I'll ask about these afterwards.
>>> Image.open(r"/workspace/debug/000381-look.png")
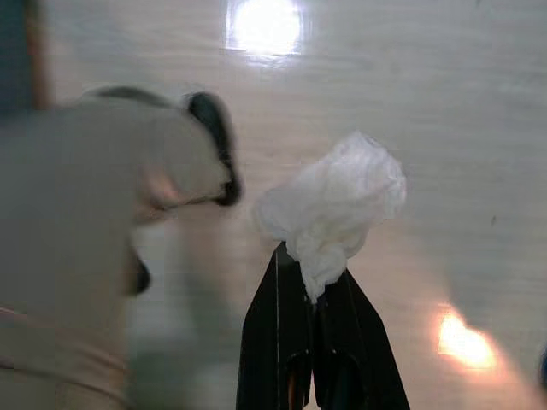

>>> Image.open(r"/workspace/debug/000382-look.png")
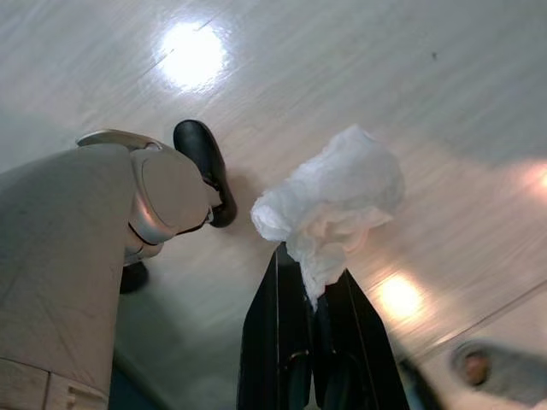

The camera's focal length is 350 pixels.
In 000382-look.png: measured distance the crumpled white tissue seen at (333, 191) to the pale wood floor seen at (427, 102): 22.0 inches.
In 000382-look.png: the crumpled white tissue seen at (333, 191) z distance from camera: 3.4 inches.
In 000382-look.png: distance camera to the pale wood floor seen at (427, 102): 22.4 inches.
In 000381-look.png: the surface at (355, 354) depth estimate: 2.6 inches.
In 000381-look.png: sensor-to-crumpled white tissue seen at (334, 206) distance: 3.4 inches.
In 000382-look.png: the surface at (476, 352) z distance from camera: 25.9 inches.
